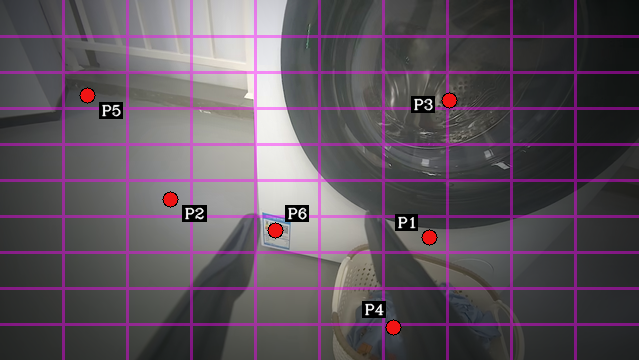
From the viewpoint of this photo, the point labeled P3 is 37.3 cm away.
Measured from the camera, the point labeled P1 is 47.6 cm away.
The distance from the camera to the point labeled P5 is 122.6 cm.
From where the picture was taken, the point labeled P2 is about 71.3 cm away.
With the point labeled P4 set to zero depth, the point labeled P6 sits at 15.4 cm.
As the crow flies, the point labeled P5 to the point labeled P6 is 138.3 cm.
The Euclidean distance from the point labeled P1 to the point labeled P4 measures 17.6 cm.
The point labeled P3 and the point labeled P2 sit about 73.7 cm from each other.
